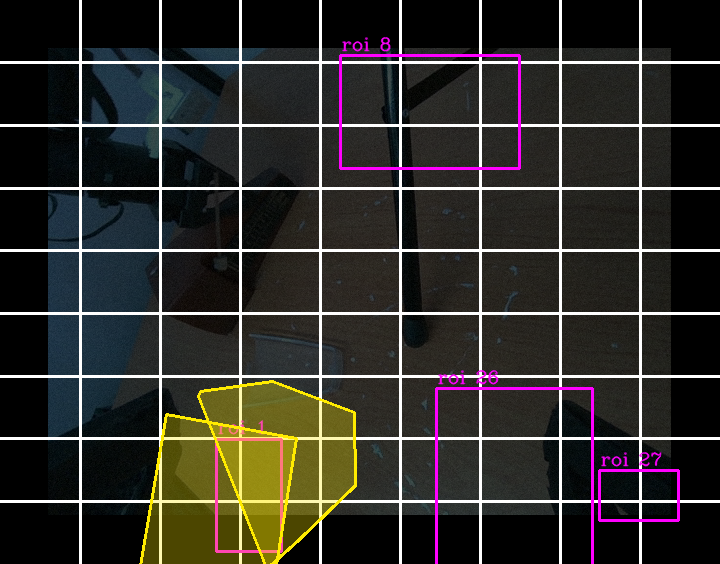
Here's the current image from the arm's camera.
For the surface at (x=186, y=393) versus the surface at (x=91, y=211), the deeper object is the surface at (x=91, y=211).
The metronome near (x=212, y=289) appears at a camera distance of 43.2 centimetres.
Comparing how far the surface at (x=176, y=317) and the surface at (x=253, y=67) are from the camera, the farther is the surface at (x=253, y=67).
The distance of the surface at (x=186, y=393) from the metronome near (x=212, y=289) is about 17.5 centimetres.
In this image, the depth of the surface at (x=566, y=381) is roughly 21.5 centimetres.
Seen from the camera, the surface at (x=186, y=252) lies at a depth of 44.5 centimetres.
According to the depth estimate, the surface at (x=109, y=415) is 7.7 centimetres from the camera.
